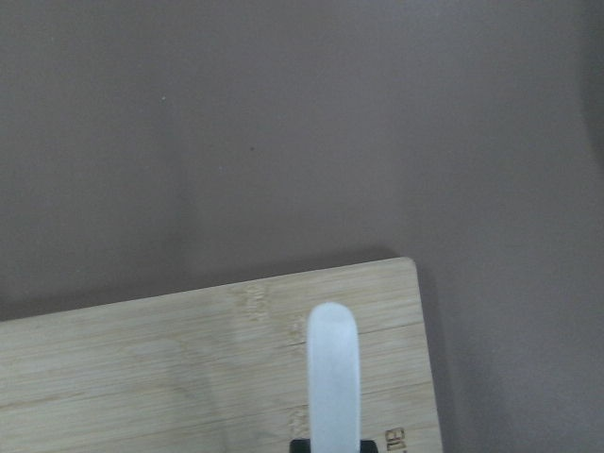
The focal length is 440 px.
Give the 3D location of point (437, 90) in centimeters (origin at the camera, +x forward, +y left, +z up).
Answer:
(24.9, -7.6, 7.9)

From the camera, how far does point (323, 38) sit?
0.244 m

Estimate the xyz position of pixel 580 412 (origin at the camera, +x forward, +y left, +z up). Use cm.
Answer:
(25.1, -16.0, -10.6)

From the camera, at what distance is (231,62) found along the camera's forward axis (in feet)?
0.785

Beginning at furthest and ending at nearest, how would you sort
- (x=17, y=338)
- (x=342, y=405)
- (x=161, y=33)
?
(x=161, y=33), (x=17, y=338), (x=342, y=405)

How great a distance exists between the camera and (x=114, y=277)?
0.231 meters

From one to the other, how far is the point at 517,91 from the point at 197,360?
0.757 ft

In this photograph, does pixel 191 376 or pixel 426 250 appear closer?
pixel 191 376

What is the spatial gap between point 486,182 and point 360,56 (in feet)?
0.332

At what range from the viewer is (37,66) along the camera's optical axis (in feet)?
0.757

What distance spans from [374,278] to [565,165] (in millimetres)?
134

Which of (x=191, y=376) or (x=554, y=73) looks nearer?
(x=191, y=376)

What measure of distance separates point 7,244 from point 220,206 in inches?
4.39

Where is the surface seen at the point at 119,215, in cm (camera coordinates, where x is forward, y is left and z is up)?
(23.2, 9.7, 0.7)

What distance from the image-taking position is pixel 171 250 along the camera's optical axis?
0.768ft

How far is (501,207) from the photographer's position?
0.250 meters

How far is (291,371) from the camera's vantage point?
221mm

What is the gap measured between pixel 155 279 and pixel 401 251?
13.4 cm

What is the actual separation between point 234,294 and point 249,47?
134mm

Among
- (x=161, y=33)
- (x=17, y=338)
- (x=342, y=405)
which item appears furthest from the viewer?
(x=161, y=33)

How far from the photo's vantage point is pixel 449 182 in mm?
248

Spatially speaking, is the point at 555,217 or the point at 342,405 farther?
the point at 555,217

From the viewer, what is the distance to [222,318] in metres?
0.220
